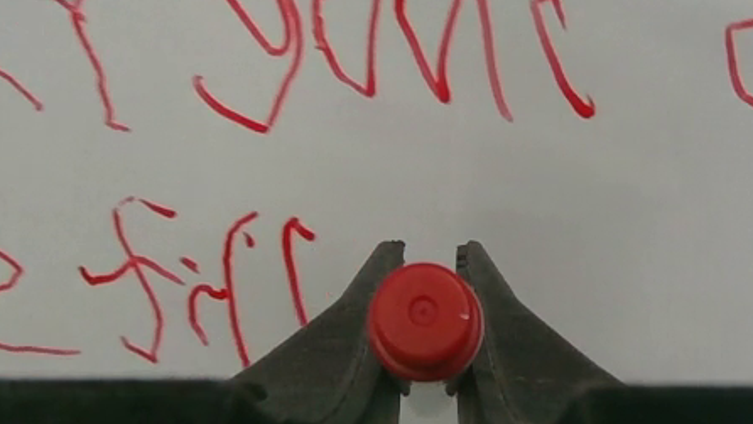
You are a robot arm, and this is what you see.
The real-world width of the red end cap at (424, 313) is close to 1.5 cm.
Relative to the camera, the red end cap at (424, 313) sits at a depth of 9.7 cm.
